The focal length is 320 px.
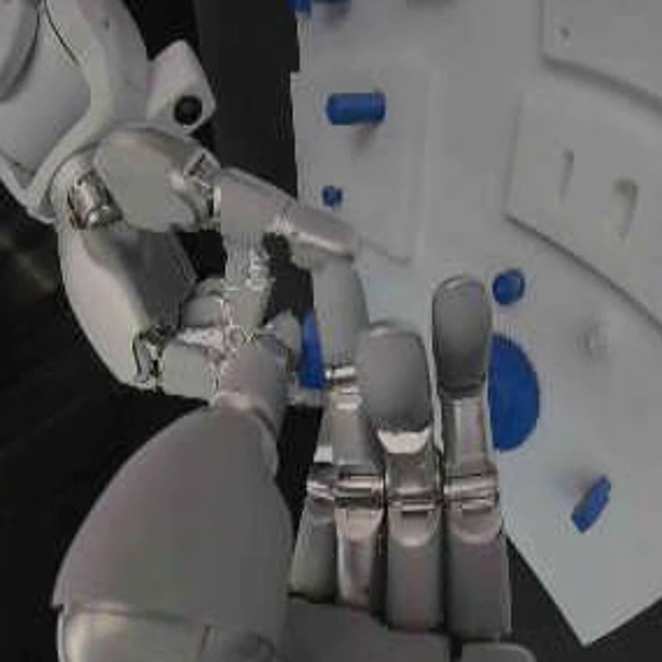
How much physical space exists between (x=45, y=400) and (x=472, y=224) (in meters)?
1.307

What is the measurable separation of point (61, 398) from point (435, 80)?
124.2 cm

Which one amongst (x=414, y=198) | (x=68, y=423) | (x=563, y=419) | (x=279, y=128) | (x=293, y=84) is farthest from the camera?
(x=68, y=423)

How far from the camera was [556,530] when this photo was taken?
0.169 m

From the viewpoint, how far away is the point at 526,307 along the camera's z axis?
0.544 feet

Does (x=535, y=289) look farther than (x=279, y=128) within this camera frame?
No

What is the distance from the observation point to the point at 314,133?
0.267m

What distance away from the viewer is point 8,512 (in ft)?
1.748

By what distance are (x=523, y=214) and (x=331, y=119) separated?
115 millimetres

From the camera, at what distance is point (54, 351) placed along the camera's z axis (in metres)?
1.027

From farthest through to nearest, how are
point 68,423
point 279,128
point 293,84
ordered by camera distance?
point 68,423, point 279,128, point 293,84

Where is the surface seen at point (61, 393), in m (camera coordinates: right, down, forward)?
(-0.952, 0.132, 0.872)

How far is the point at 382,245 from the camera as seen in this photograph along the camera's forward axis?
0.809ft

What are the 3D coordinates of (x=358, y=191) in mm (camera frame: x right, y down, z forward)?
(23, -87, 246)

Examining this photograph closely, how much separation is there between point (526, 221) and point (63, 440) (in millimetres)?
1125

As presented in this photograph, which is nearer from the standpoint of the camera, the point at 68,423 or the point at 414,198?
the point at 414,198

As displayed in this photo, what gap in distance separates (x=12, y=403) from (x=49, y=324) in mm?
304

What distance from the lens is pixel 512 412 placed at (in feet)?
0.556

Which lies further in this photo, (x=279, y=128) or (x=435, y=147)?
(x=279, y=128)

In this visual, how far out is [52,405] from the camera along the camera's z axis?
831mm

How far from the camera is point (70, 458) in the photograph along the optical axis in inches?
27.24

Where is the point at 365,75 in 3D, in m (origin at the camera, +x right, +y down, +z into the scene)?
(0.027, -0.140, 0.201)

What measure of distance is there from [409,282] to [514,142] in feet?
0.386
